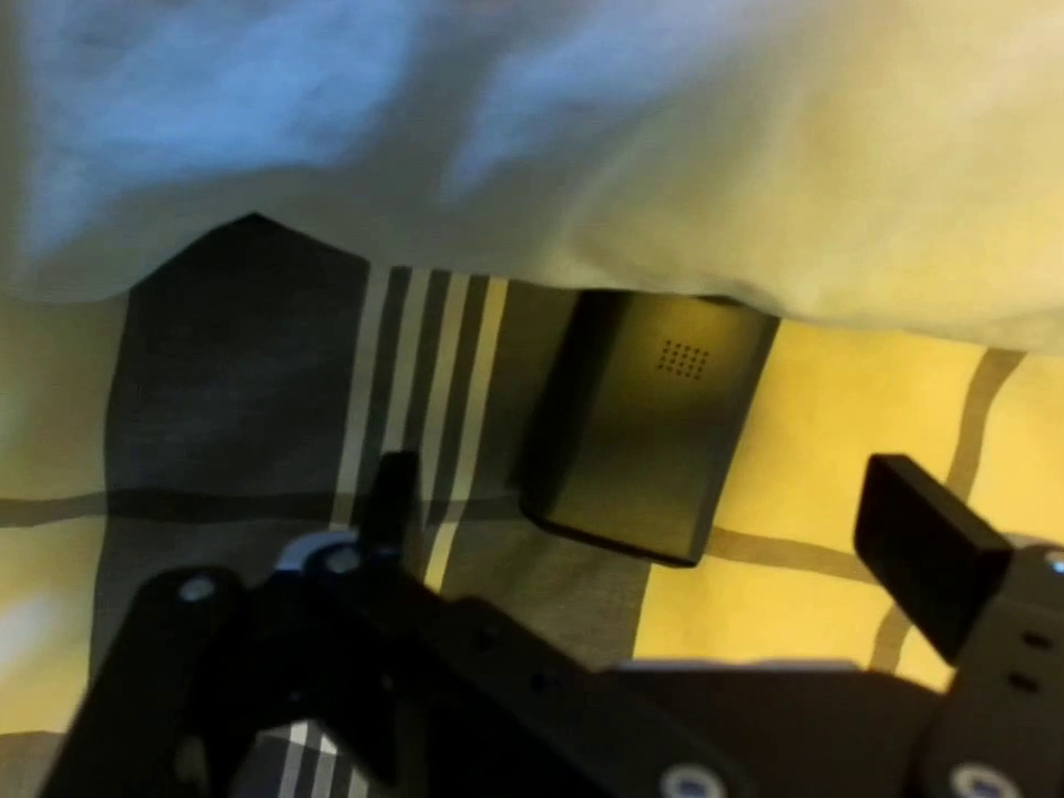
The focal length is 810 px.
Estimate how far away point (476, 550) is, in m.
0.227
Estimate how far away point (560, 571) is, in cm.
23.1
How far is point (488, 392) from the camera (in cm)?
21.7
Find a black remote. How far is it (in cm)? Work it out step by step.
Location: (655, 443)
Endpoints: (548, 384), (735, 447)
Apparent span = √((735 − 548)² + (447 − 384)²) = 197 px
Actual span ≈ 5.1 cm
Distance = focal length × actual span ÷ apparent span = 810 × 5.1 ÷ 197 = 21.0 cm
